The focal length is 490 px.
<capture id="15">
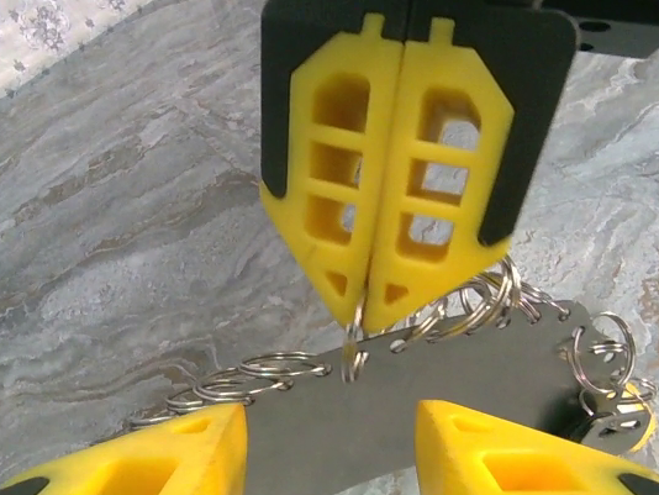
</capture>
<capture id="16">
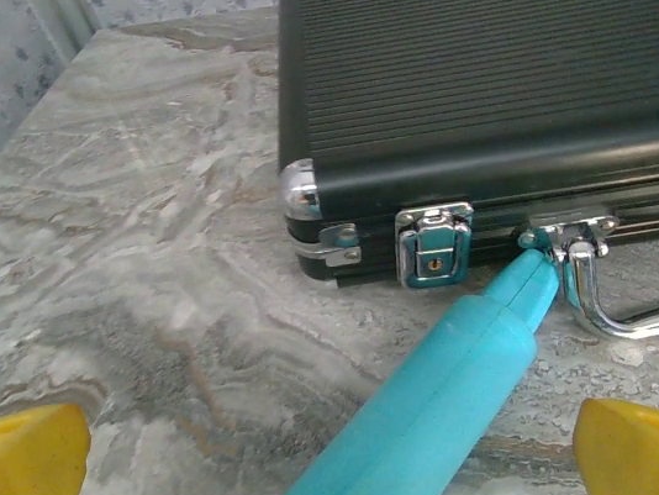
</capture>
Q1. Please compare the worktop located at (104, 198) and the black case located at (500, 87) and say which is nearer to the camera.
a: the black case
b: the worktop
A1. a: the black case

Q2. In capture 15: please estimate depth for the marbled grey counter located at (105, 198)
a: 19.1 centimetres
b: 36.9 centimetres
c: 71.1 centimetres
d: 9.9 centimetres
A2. b: 36.9 centimetres

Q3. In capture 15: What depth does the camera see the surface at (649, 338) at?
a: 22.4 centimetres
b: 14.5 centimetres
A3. a: 22.4 centimetres

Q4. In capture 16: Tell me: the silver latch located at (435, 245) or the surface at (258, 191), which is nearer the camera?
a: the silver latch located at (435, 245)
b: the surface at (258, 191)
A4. a: the silver latch located at (435, 245)

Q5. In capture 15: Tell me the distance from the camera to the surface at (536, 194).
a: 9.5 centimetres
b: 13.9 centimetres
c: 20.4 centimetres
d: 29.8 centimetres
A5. d: 29.8 centimetres

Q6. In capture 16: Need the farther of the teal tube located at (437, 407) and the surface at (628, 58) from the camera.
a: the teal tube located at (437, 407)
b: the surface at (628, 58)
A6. b: the surface at (628, 58)

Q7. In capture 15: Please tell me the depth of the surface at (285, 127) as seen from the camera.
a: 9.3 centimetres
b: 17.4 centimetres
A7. a: 9.3 centimetres

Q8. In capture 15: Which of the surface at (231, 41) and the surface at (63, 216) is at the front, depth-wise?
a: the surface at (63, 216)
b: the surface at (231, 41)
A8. a: the surface at (63, 216)

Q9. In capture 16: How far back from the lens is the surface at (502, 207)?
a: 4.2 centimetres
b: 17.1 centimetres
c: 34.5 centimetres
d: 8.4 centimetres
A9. b: 17.1 centimetres

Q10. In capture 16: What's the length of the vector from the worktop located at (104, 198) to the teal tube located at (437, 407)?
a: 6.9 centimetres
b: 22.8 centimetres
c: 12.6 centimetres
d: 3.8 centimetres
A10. b: 22.8 centimetres

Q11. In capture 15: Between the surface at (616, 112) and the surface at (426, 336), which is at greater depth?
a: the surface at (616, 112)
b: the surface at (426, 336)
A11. a: the surface at (616, 112)

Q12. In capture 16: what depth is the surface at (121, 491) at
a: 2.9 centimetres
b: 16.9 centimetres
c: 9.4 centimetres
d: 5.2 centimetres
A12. b: 16.9 centimetres

